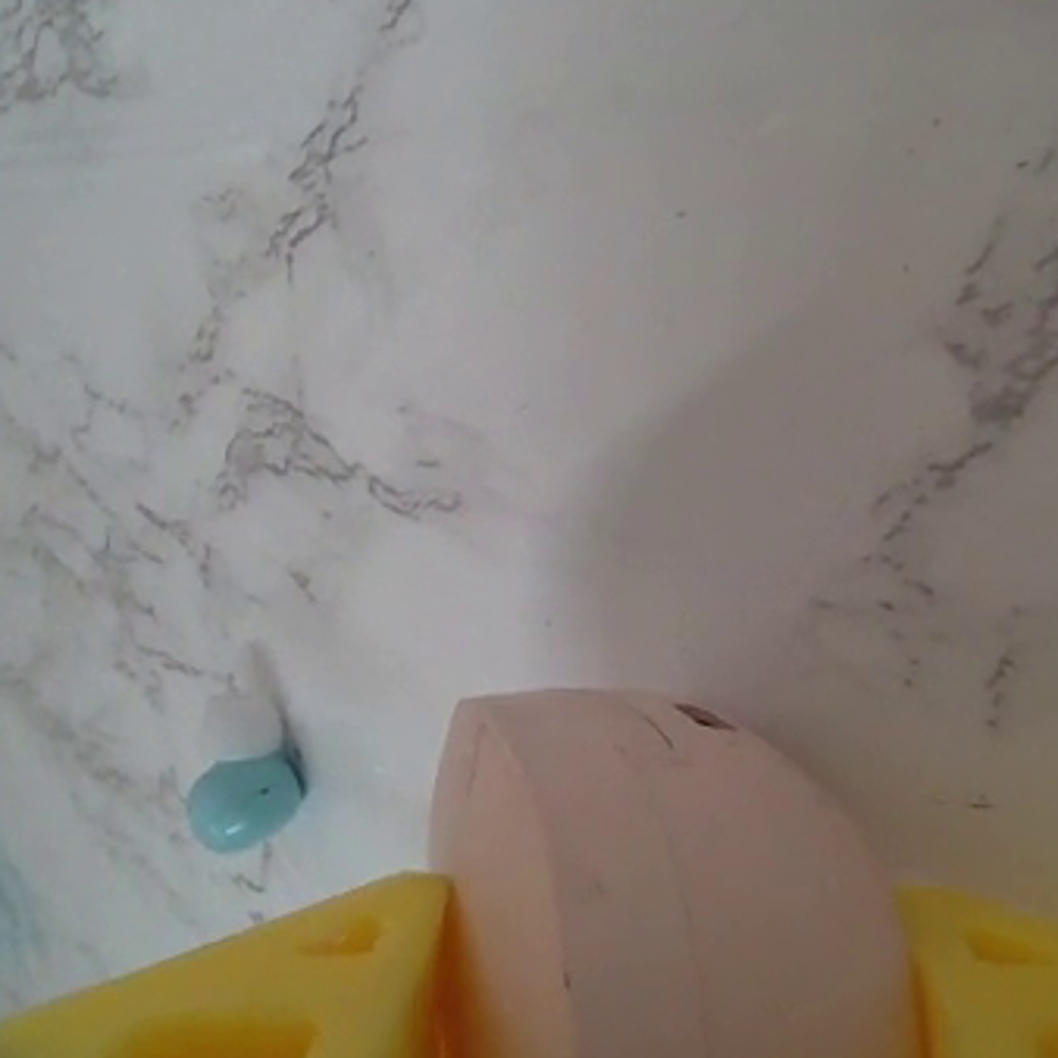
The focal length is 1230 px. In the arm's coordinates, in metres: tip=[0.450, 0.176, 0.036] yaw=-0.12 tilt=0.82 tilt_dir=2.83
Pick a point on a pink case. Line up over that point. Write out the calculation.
Pink case: at (668, 962)
Spot straight below the gripper: (845, 820)
Offset right in the picture ≈ 0.013 m, after correcting for the viewing angle (in raw pixels, the point is left of the landing spot)
Offset up in the picture ≈ 0.012 m, after correcting for the viewing angle (in raw pixels, the point is below the landing spot)
Picture right, in the arm's axes = (cos(yaw), sin(yaw)) = (cos(-0.12), sin(-0.12)) = (0.993, -0.120)
Picture up, in the arm's axes = (-sin(yaw), cos(yaw)) = (0.120, 0.993)
Move = offset right × picture right + offset up × picture up = 0.013 × (0.993, -0.120) + 0.012 × (0.120, 0.993) = (0.014, 0.010) m
New position = tip + move = (0.450, 0.176) + (0.014, 0.010) = (0.464, 0.186) m
Distance to move = √(0.014² + 0.010²) = 0.017 m
Lined up to begin with (within 0.02 m)? 0.017 < 0.02, so yes
